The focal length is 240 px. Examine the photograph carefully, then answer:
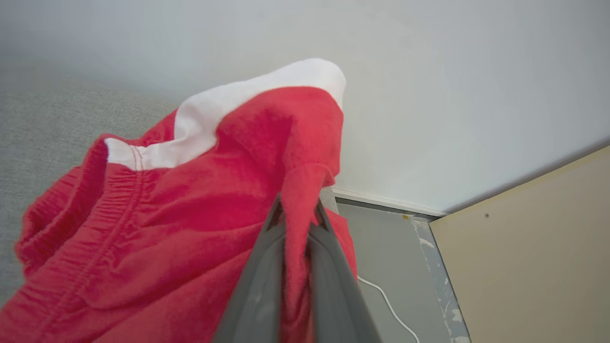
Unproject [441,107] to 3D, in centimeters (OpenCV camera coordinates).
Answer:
(24.1, -14.4, 40.7)

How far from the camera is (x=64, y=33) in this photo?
267mm

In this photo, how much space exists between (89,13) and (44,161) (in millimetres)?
223

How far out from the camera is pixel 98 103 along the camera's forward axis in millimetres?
200

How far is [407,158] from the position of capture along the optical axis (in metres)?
0.514

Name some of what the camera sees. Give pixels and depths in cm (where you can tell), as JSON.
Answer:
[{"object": "beige panel", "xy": [533, 247], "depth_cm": 57.6}, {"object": "garment", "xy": [157, 228]}, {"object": "white cable", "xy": [388, 304]}]

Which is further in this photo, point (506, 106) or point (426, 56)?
point (506, 106)

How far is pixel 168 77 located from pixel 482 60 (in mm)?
463

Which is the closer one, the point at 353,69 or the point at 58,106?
the point at 58,106

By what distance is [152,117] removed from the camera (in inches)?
8.70

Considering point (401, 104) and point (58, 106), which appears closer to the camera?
point (58, 106)

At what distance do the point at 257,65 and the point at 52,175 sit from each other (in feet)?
0.858

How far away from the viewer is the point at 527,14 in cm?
28.6

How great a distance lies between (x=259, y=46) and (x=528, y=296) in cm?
80.5

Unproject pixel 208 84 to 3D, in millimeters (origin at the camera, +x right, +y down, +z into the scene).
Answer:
(-141, -155, 342)

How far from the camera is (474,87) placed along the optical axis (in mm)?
376

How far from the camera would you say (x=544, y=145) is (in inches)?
19.93

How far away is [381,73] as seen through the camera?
349 mm
